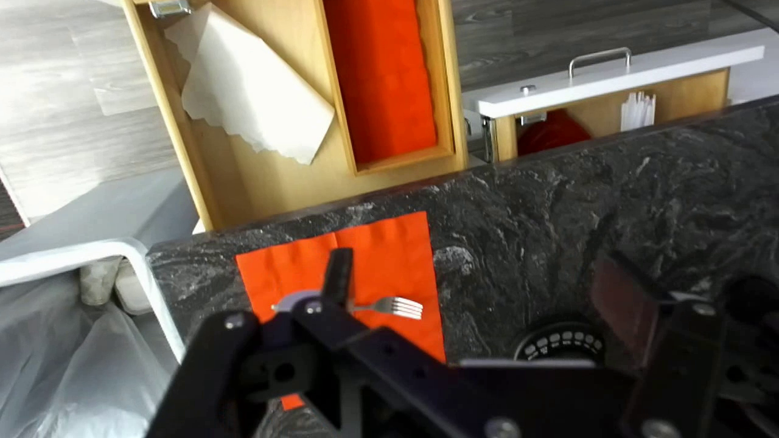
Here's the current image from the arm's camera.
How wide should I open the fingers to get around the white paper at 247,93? About 13.0cm
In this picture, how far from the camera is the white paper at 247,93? About 61.8cm
